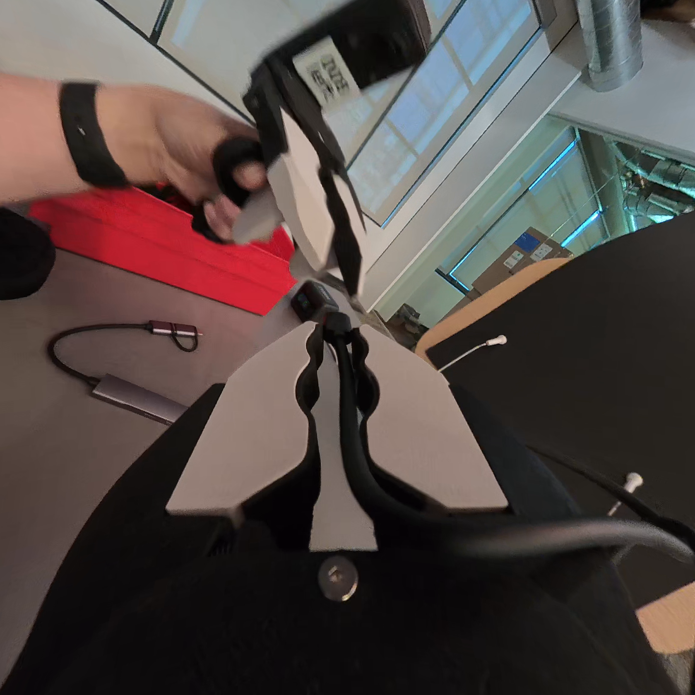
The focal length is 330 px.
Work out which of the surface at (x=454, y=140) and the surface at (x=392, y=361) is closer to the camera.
The surface at (x=392, y=361)

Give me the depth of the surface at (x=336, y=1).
About 220.1 cm

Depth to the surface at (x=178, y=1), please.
About 191.5 cm

